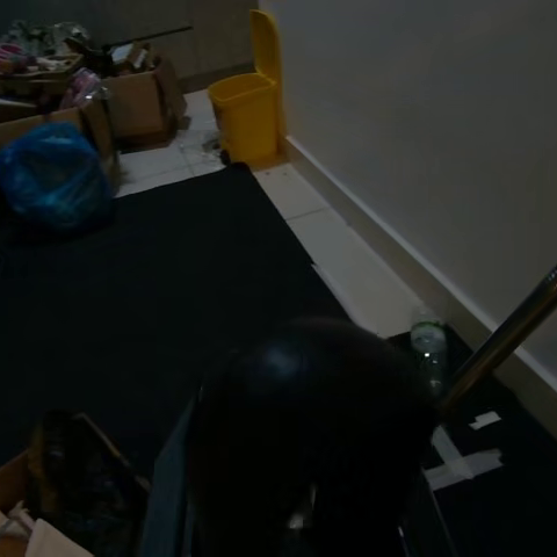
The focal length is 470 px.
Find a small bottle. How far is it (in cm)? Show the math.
Pixel: (428, 333)
Edges: (414, 351), (446, 351)
Span in the image = 446 - 414 = 32 px
Real span ≈ 6.2 cm
Distance = focal length × real span / span in the image = 470 × 6.2 / 32 = 91.1 cm
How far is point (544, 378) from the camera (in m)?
0.747
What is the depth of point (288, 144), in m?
1.599
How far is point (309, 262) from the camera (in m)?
1.206
